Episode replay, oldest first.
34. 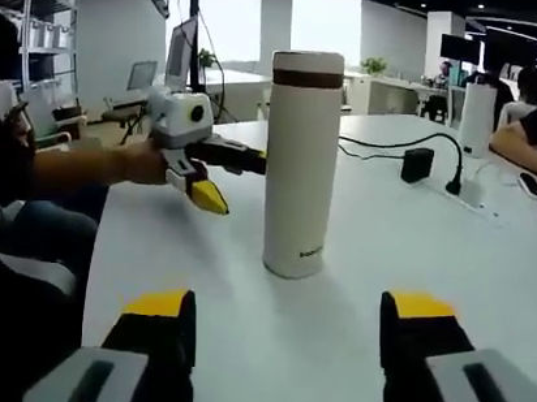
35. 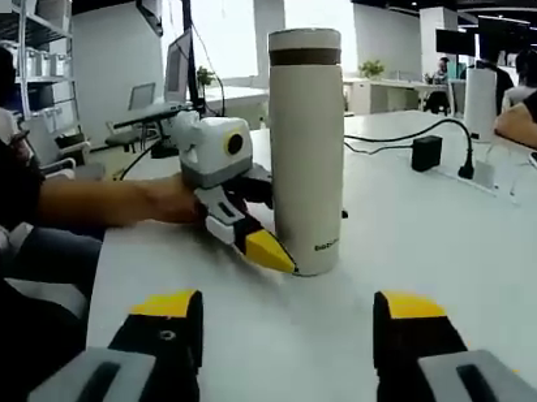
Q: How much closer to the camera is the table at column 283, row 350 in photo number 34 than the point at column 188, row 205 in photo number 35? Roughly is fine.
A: 12 cm
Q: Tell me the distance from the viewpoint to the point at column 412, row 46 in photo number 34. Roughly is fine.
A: 521 cm
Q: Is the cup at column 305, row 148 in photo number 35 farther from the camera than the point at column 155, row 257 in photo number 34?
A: no
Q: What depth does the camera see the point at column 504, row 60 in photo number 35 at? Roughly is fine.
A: 180 cm
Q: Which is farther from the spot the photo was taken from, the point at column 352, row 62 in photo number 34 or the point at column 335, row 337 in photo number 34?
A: the point at column 352, row 62 in photo number 34
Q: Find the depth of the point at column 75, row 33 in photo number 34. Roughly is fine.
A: 221 cm
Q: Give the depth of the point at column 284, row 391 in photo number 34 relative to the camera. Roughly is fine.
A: 17 cm
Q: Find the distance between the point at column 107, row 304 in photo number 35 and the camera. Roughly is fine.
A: 23 cm
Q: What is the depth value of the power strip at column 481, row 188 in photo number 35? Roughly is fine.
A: 37 cm
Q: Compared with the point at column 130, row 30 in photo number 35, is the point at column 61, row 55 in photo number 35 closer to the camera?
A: yes
